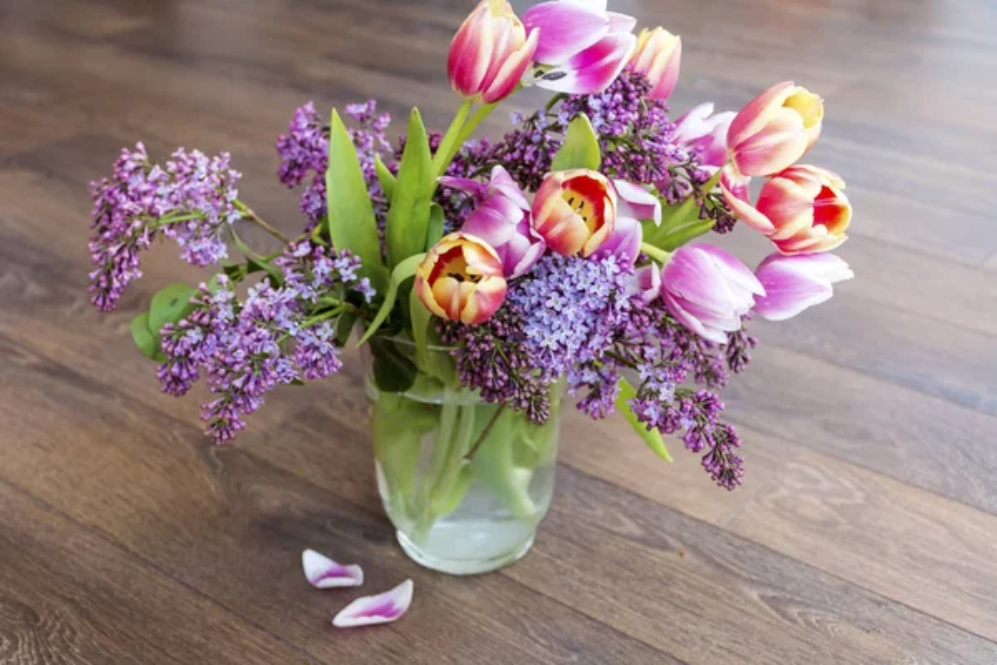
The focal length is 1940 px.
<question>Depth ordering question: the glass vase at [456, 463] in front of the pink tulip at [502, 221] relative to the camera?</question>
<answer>No.</answer>
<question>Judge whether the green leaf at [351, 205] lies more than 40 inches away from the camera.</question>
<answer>Yes.</answer>
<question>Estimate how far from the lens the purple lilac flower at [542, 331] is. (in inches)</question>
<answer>~53.2 inches.</answer>
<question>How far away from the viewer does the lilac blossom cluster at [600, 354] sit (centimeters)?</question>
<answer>~141.0 centimeters.</answer>
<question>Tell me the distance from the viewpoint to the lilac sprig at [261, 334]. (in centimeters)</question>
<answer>~138.3 centimeters.</answer>
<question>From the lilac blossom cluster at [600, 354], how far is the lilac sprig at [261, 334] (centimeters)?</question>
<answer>~24.5 centimeters.</answer>
